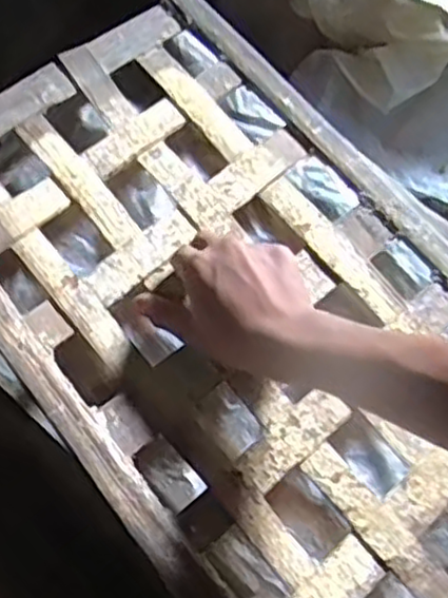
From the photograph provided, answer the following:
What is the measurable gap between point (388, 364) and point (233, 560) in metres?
0.218

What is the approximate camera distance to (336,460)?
0.522m

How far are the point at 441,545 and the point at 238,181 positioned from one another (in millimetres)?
316

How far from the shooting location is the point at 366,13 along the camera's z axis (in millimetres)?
787

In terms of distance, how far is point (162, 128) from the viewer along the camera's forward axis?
0.619 metres

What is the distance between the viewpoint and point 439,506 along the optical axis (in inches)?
20.37

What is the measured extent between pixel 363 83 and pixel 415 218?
0.281 metres

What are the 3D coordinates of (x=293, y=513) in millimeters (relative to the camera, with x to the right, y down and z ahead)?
(51, 158, 554)

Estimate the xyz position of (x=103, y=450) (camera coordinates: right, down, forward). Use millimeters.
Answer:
(-80, 101, 495)

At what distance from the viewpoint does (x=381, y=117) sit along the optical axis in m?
0.846

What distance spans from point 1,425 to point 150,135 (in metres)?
0.353

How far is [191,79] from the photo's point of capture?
25.19 inches

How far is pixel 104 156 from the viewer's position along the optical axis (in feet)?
1.987

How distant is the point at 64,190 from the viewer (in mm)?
585

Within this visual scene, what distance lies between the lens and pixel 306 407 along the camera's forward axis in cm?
53.2

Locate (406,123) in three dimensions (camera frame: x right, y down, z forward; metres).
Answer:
(0.199, -0.191, 0.845)

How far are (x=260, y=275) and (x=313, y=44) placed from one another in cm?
41.8

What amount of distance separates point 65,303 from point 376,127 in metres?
0.467
